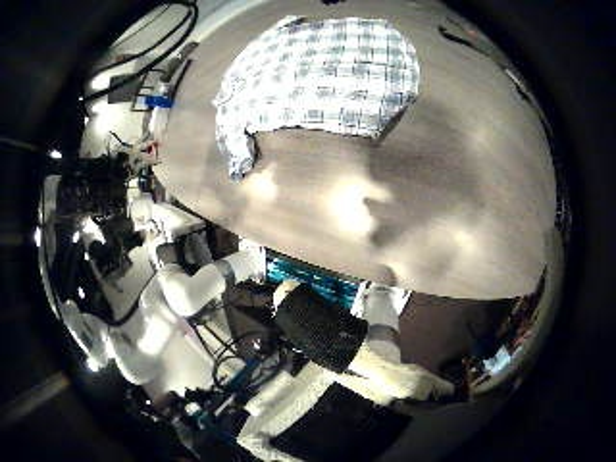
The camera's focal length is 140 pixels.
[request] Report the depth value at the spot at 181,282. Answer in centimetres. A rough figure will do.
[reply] Estimated at 28 centimetres.
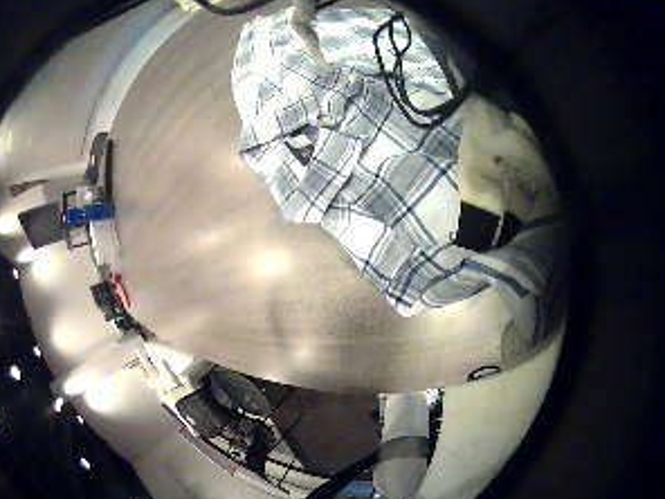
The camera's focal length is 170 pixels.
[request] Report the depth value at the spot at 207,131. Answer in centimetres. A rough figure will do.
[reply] Estimated at 19 centimetres.
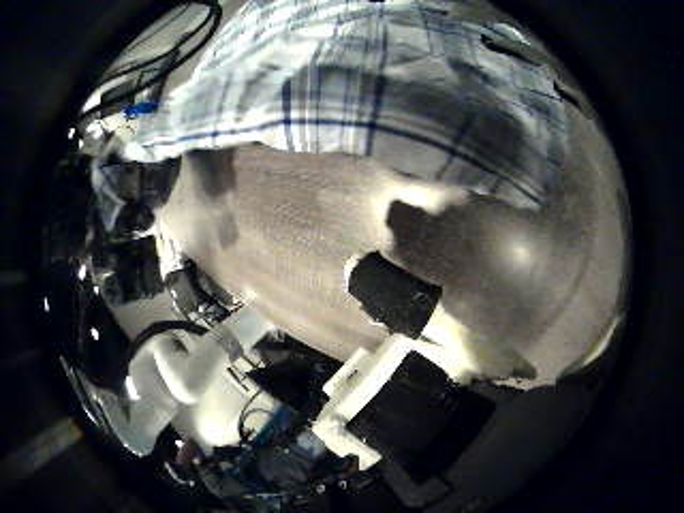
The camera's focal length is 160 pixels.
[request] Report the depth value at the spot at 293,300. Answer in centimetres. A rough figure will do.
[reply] Estimated at 20 centimetres.
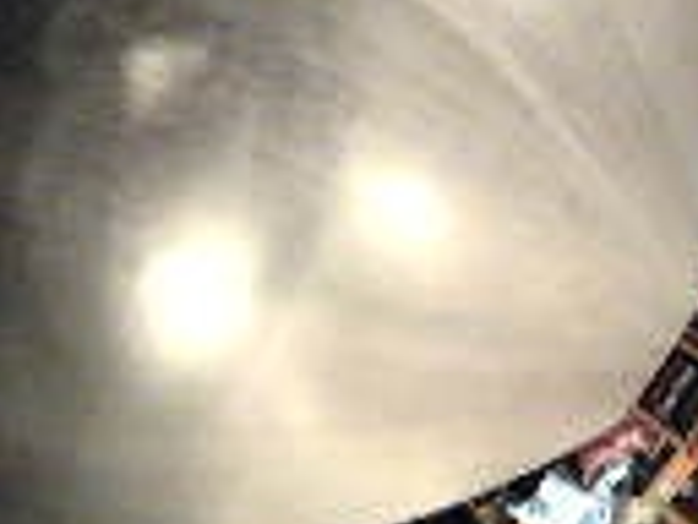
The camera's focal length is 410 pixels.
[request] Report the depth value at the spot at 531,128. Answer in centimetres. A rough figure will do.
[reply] Estimated at 17 centimetres.
